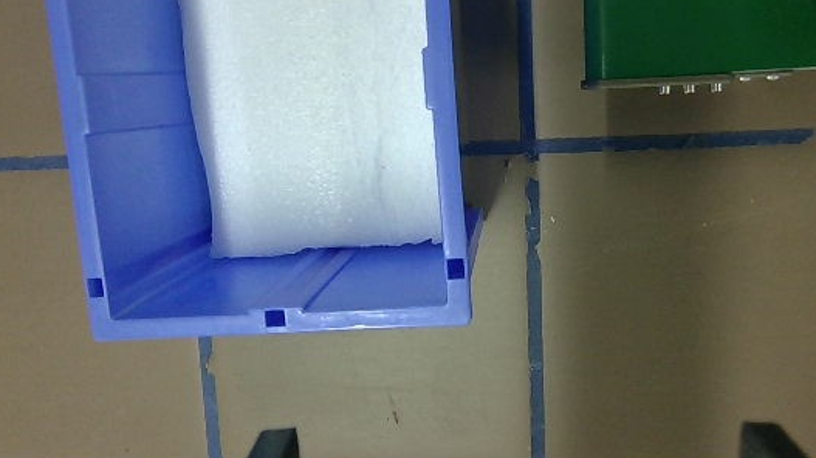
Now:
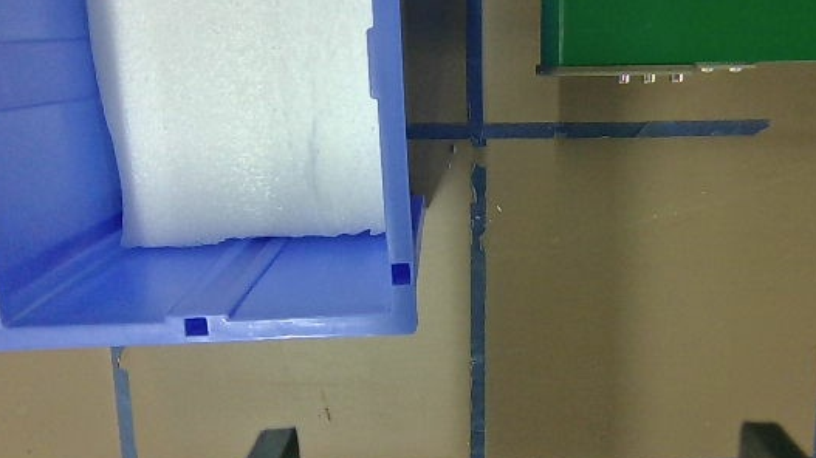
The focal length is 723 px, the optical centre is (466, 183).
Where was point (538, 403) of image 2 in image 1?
[596, 409]
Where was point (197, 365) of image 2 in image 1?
[277, 370]
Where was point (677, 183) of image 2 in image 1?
[725, 192]
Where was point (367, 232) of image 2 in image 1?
[429, 242]
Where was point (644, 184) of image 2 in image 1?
[693, 194]
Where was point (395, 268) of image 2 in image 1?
[450, 263]
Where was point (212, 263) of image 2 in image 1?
[290, 269]
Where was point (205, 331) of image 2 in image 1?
[282, 322]
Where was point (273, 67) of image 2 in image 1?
[343, 91]
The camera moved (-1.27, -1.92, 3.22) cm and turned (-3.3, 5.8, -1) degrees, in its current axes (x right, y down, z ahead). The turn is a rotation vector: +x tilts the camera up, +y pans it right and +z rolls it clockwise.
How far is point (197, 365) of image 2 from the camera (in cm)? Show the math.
Same point in image 1: (277, 370)
Lens distortion: small
Corrected for the turn = (277, 370) rotated by (3.3, -5.8, 1) degrees = (197, 327)
Disparity in y = 327 - 365 = -38 px
Pixels from centre = 327 - 183 = 144 px
Depth = (focal length * move down - pixels from centre * move ahead) / disparity = (723 * (-1.92) - 144 * 3.22) / (-38) = (-1388.16 - 463.68) / (-38) = -1851.84 / (-38) = 48.7 cm
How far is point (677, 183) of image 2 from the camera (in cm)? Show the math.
Same point in image 1: (725, 192)
Lens distortion: small
Corrected for the turn = (725, 192) rotated by (3.3, -5.8, 1) degrees = (645, 154)
Disparity in x = 645 - 677 = -32 px
Pixels from centre = 645 - 466 = 179 px
Depth = (focal length * move right - pixels from centre * move ahead) / disparity = (723 * (-1.27) - 179 * 3.22) / (-32) = (-918.21 - 576.38) / (-32) = -1494.59 / (-32) = 46.7 cm
